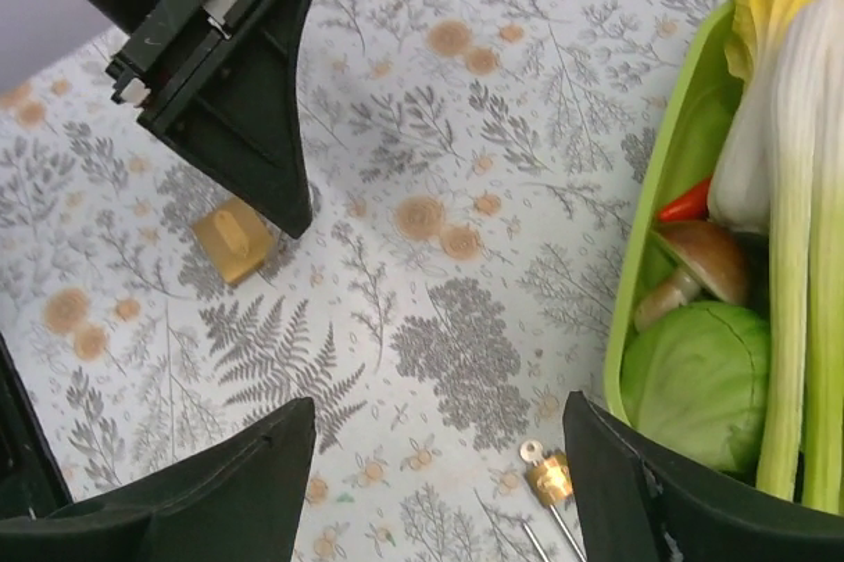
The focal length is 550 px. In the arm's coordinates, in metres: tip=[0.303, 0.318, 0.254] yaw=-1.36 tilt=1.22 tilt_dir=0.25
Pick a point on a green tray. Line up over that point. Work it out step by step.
Green tray: at (704, 100)
Where the gripper would land: (485, 483)
Error right in the image ≈ 0.178 m
Error up in the image ≈ 0.282 m
Image right, in the arm's axes = (cos(yaw), sin(yaw)) = (cos(-1.36), sin(-1.36)) = (0.209, -0.978)
Image up, in the arm's axes = (-sin(yaw), cos(yaw)) = (0.978, 0.209)
Move = error right · image right + error up · image up = 0.178 · (0.209, -0.978) + 0.282 · (0.978, 0.209) = (0.313, -0.115) m
New position = tip + move = (0.303, 0.318) + (0.313, -0.115) = (0.616, 0.203) m
Distance to move = √(0.313² + (-0.115)²) = 0.333 m
Lined up already (within 0.02 m)? 0.333 ≥ 0.02, so no
